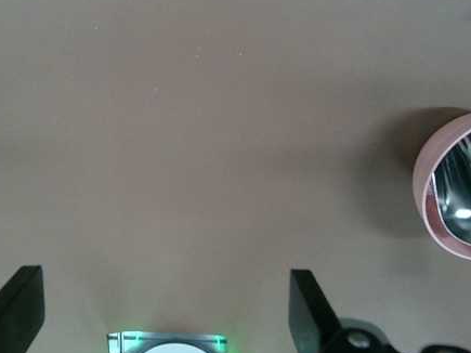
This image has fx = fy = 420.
Q1. How much more must the gripper move forward for its fingers to be level with the pink bowl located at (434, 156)? Tell me briefly.
A1. 0.319 meters from the fingertips.

Q2. My fingers vs the pink bowl: how far apart, left to right? Tell me briefly.
A2. I'd say 0.290 meters right.

